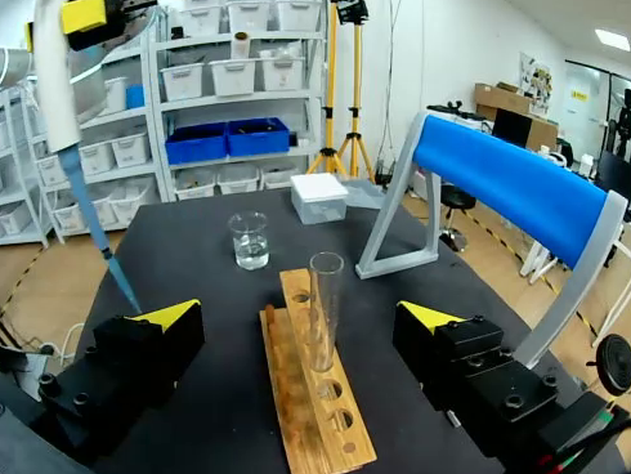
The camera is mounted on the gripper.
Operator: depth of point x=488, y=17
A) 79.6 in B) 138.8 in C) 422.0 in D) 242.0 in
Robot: A
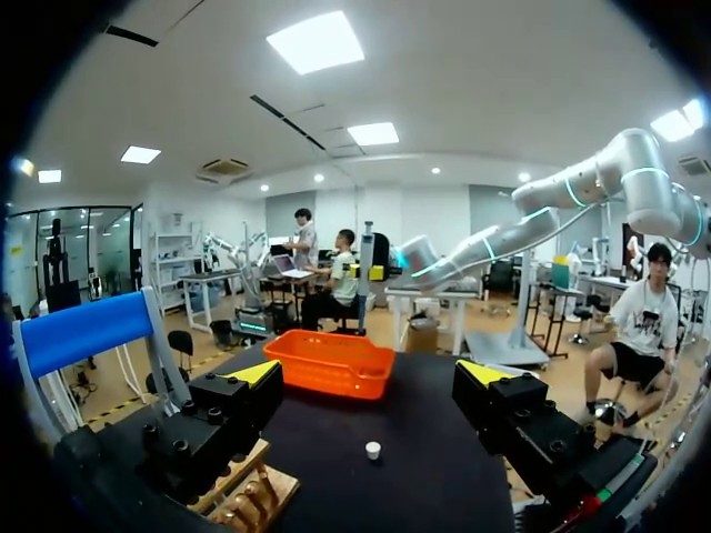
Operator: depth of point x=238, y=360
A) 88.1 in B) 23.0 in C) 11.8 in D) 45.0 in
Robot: B
